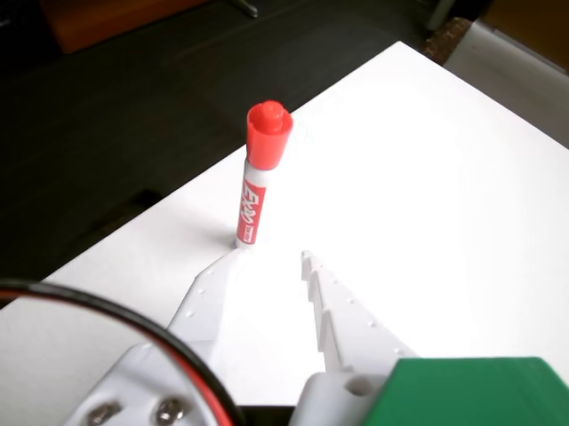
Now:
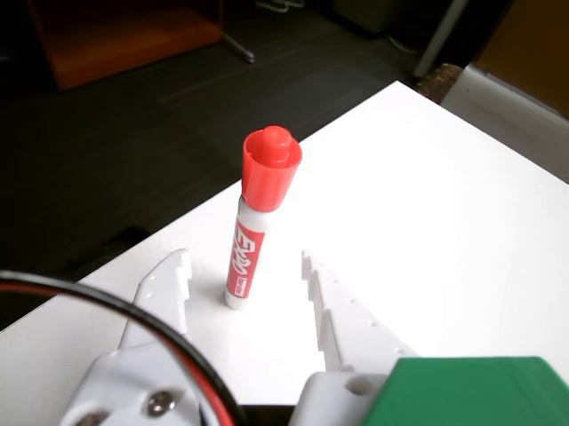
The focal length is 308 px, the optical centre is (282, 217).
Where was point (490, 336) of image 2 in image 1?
[465, 278]
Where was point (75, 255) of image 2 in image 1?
[92, 218]
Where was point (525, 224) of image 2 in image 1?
[511, 182]
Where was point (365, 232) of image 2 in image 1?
[360, 190]
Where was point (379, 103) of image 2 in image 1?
[379, 64]
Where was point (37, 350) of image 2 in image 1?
[86, 285]
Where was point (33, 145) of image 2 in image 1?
[42, 111]
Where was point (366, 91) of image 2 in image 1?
[376, 47]
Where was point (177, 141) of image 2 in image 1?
[182, 104]
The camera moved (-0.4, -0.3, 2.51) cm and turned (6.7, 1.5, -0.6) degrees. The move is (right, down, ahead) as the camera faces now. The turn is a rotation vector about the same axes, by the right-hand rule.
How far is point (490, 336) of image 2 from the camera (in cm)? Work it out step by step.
Match in image 1: (465, 278)
Lens distortion: small
With the camera's turn undone = (465, 278) rotated by (-6.7, -1.5, 0.6) degrees = (459, 317)
Disparity in x = 459 - 490 = -31 px
Pixels from centre = 459 - 282 = 177 px
Depth = (focal length * move right - pixels from centre * move ahead) / disparity = (308 * (-0.4) - 177 * 2.51) / (-31) = (-123.2 - 444.27) / (-31) = -567.47 / (-31) = 18.3 cm
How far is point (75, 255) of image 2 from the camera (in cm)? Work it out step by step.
Match in image 1: (92, 218)
Lens distortion: small
With the camera's turn undone = (92, 218) rotated by (-6.7, -1.5, 0.6) degrees = (79, 252)
Disparity in x = 79 - 75 = 4 px, too small to triangulate
Depth ~ 77.3 cm
